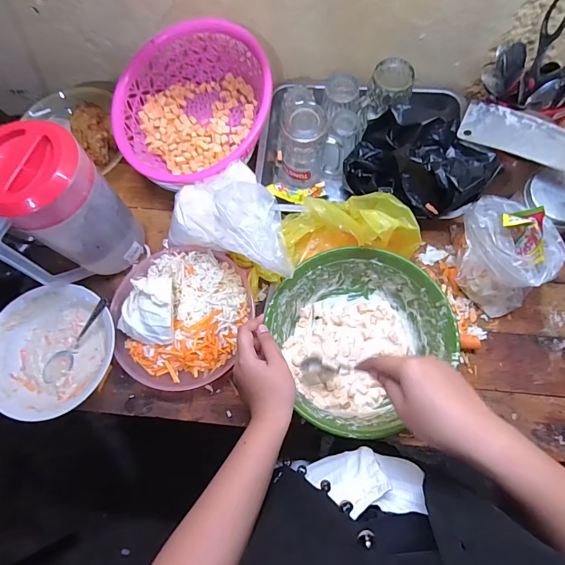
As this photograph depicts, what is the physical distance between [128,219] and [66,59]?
42.6 centimetres

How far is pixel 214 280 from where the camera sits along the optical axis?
56.5 centimetres

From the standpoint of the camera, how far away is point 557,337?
1.857ft

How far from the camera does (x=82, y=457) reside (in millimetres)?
1230

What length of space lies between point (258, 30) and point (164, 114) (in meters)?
0.210

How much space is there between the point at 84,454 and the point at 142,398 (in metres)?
0.891

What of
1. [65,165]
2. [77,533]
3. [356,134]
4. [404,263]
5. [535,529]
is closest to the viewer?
[535,529]

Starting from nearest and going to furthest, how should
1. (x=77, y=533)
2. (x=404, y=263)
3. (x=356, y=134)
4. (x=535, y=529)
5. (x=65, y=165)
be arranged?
(x=535, y=529) → (x=65, y=165) → (x=404, y=263) → (x=356, y=134) → (x=77, y=533)

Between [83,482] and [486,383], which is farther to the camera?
[83,482]

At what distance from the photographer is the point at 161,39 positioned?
603 millimetres

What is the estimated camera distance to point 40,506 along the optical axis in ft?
3.846

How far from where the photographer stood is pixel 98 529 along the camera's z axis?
117.2cm

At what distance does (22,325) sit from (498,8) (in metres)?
0.831

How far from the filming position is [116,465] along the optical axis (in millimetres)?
1231

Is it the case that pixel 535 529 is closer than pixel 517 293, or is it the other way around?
pixel 535 529

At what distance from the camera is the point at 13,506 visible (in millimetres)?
1159

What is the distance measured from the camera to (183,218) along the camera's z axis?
0.547 meters

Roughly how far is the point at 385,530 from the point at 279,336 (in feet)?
0.975

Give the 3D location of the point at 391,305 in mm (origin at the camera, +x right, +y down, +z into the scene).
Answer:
(162, 35, 564)

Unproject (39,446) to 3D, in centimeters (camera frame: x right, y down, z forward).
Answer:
(-77.9, 52.5, 121.1)

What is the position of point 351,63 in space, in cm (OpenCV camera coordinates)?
(11.9, -37.8, 65.0)

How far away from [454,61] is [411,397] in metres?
0.573

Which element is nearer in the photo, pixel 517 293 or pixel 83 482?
pixel 517 293
